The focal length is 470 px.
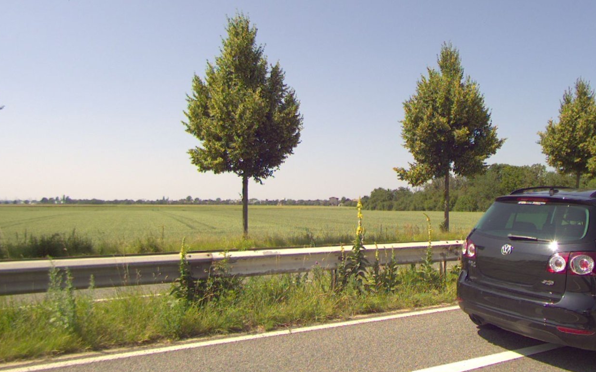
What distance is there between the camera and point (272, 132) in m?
21.2

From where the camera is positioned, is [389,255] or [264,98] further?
[264,98]

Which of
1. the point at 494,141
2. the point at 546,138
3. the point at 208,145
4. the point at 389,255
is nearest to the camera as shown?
the point at 389,255

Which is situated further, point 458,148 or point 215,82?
point 458,148

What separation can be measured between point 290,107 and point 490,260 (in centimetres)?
1776

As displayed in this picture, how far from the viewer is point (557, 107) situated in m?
33.1

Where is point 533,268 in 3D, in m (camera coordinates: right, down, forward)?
(1.99, 0.67, 3.84)

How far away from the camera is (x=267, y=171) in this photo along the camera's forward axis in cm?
2158

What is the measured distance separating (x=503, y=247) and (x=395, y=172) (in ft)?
75.5

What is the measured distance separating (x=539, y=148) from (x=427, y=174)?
11438 millimetres

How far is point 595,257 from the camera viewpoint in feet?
11.5

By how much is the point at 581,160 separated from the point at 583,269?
33581mm

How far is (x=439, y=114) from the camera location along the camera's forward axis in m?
26.2

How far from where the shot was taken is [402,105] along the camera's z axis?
90.7 ft

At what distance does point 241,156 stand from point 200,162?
7.46 ft

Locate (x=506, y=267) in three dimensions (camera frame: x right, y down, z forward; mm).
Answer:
(1855, 700, 4074)

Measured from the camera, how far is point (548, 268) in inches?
145

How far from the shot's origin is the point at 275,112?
68.7 feet

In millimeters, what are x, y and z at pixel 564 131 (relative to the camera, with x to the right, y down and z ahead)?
(18264, -3587, 31170)

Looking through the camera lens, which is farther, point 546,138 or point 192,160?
point 546,138

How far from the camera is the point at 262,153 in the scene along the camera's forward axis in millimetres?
21699

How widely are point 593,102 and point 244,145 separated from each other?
2599 cm

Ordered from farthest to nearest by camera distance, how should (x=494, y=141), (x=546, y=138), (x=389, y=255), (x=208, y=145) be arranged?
1. (x=546, y=138)
2. (x=494, y=141)
3. (x=208, y=145)
4. (x=389, y=255)
